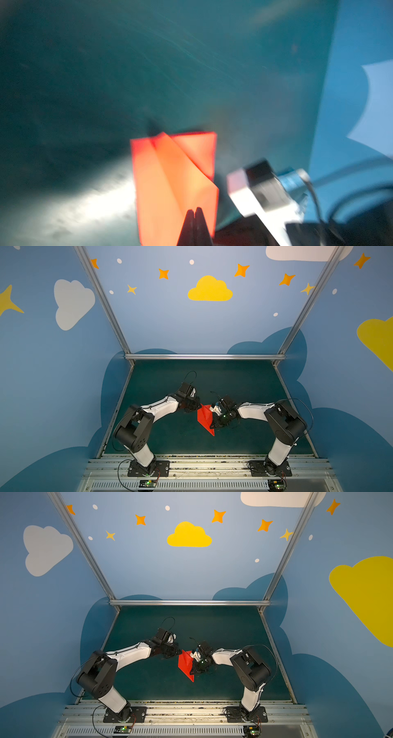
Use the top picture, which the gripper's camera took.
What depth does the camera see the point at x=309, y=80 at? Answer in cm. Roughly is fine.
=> around 37 cm
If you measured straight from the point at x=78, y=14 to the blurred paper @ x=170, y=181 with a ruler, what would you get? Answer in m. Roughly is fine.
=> around 0.15 m
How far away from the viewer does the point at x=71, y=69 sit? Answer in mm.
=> around 91 mm
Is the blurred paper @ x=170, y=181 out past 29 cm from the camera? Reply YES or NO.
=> NO
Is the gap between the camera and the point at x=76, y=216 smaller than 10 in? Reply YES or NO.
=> YES
